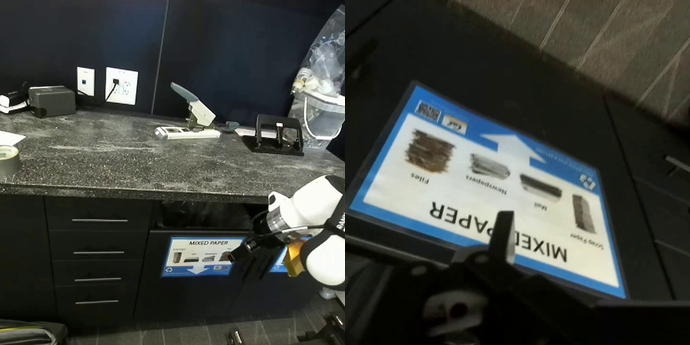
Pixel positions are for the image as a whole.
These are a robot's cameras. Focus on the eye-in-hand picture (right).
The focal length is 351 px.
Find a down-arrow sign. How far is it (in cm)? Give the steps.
Pixel: (492, 192)
Endpoints: (381, 145), (609, 224)
Size in pixels = √((609 − 381)² + (224 − 145)²) = 241 px
Actual size ≈ 27.6 cm
Distance = focal length × actual size ÷ size in pixels = 351 × 27.6 ÷ 241 = 40.2 cm
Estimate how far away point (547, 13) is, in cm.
79.3
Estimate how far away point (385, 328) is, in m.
0.08
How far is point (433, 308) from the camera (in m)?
0.10
